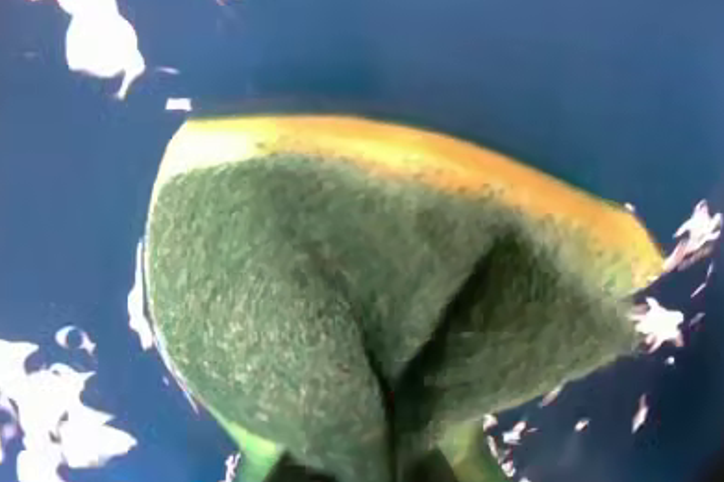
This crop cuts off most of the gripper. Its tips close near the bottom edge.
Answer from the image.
> Where do I need to move, side to side and up and down, to be pointing at the green-and-yellow sponge located at (326, 288)? Answer in a sentence.
Translate 0.4 cm to the left and 3.1 cm up.
> How far away from the viewer does the green-and-yellow sponge located at (326, 288) sit? Tell me briefly.
Depth: 8.4 cm.
